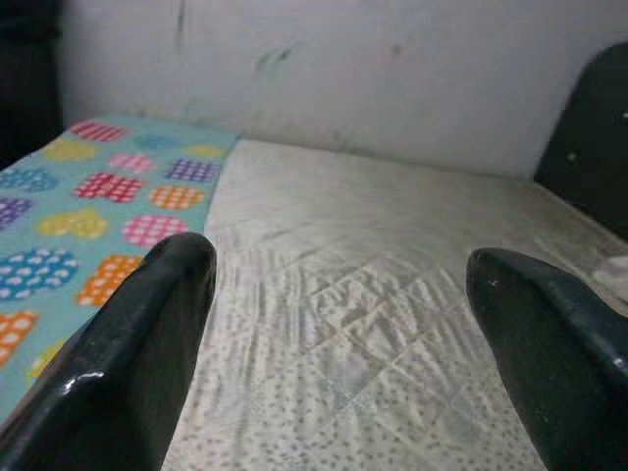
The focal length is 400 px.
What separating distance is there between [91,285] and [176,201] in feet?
1.091

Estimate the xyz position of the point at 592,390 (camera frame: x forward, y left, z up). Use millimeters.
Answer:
(60, -41, -23)

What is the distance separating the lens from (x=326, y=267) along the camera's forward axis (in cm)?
80.4

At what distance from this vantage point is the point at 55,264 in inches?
26.38

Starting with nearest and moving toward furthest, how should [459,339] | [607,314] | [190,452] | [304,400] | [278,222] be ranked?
[607,314] < [190,452] < [304,400] < [459,339] < [278,222]

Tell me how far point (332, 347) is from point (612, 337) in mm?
573

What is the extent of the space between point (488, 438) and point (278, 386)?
11.18 inches

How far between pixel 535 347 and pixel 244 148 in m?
1.350

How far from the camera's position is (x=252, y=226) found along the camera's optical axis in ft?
2.958

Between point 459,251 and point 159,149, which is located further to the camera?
point 159,149

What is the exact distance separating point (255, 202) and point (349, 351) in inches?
20.48

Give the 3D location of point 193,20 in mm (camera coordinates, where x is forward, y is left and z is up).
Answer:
(1286, 407, 703)

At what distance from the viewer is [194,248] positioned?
0.297 ft

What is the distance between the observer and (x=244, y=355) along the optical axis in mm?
569

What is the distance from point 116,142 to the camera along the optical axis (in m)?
1.149

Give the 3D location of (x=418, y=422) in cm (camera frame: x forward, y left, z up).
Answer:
(52.1, -13.1, -24.6)

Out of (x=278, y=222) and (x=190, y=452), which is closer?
(x=190, y=452)

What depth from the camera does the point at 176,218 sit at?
869 mm

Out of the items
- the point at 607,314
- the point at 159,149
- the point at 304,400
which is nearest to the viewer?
the point at 607,314

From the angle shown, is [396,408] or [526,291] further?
[396,408]

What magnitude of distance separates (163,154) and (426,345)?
90.7 centimetres

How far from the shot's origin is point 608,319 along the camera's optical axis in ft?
0.211

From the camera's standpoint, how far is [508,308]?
0.083 meters
